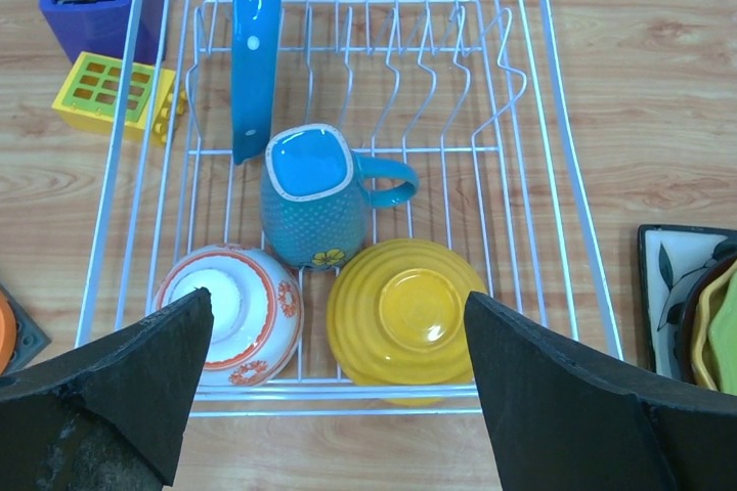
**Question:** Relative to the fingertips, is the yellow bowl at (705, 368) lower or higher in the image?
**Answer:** lower

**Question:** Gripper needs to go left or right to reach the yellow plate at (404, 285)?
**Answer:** right

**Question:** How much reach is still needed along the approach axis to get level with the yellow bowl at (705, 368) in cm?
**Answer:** 4.7

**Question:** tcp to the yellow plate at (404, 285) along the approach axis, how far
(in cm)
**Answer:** 8.6

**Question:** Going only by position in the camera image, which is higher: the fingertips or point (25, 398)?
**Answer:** the fingertips

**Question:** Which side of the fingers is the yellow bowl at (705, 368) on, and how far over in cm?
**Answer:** right by 25.4

